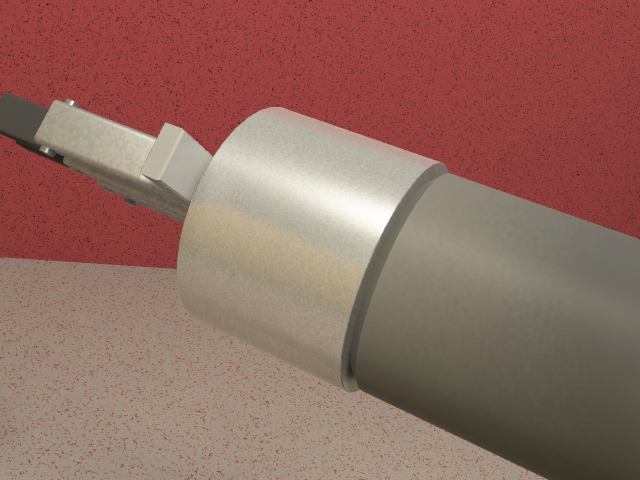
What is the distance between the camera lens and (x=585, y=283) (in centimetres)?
16.5

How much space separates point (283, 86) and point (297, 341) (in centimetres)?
246.4

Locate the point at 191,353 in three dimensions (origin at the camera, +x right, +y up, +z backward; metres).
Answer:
(-0.396, -0.349, -2.346)

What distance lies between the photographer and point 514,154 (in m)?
2.985

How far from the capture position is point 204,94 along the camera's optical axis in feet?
8.282

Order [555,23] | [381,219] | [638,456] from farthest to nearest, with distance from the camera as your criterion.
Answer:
1. [555,23]
2. [381,219]
3. [638,456]

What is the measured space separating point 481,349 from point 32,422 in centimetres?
196.0

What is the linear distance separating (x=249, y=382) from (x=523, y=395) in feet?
7.116

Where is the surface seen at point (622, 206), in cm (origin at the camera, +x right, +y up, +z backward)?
(129.7, 14.4, -326.7)

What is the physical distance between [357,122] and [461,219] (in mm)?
2587

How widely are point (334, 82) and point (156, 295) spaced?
954mm

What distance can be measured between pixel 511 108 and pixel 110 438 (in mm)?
1866

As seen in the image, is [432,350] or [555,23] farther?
[555,23]

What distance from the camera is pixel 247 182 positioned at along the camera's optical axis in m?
0.189

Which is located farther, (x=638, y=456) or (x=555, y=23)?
(x=555, y=23)

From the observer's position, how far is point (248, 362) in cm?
237.4

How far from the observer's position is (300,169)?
18.9 cm

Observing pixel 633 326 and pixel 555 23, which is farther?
pixel 555 23

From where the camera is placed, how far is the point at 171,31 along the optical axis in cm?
240.0

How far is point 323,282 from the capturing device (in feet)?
0.588

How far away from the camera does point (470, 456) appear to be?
2212mm

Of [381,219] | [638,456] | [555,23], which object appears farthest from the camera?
[555,23]

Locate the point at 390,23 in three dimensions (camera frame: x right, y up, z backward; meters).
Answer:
(0.240, 0.736, -2.592)
